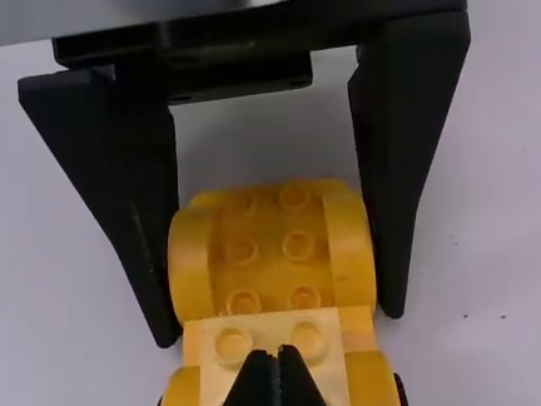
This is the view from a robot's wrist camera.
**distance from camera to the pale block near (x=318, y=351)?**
~109 mm

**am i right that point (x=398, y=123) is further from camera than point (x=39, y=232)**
No

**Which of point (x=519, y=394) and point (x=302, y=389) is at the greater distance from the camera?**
Point (x=519, y=394)

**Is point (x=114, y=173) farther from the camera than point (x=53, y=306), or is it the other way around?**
Point (x=53, y=306)

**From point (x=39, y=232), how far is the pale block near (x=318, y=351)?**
~121 mm

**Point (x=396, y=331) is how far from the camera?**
~148 mm

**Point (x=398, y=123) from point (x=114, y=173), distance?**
~67 mm

